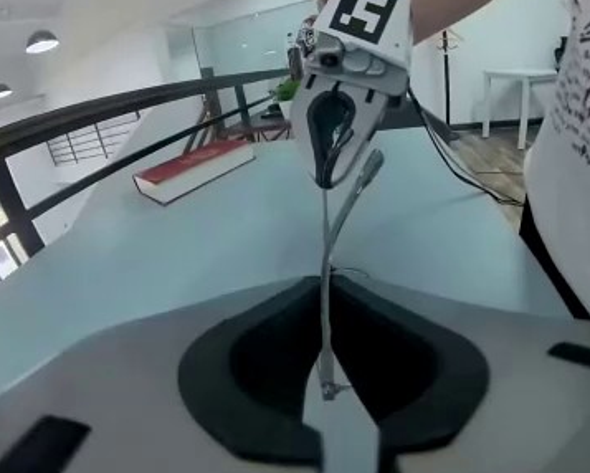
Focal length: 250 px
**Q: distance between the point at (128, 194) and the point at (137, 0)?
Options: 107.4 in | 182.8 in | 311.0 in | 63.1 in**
182.8 in

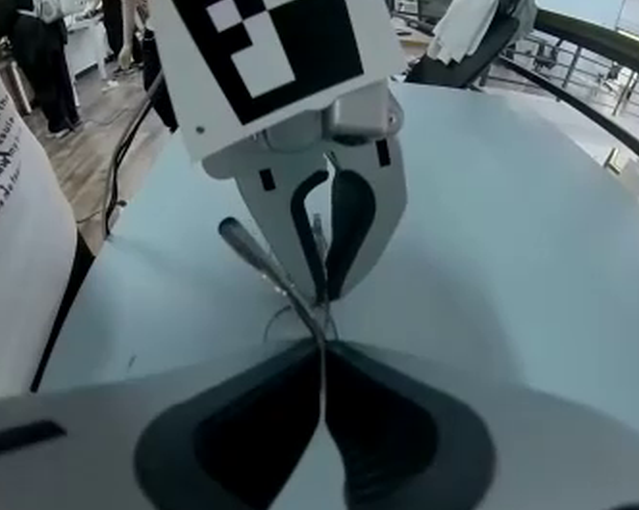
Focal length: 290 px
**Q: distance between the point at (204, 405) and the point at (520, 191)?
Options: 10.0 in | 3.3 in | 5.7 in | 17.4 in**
17.4 in

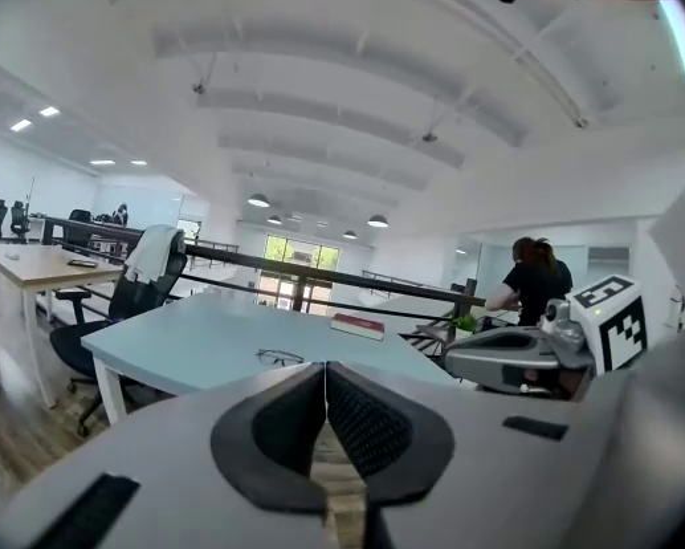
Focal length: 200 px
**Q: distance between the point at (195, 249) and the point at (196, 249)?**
0.5 in

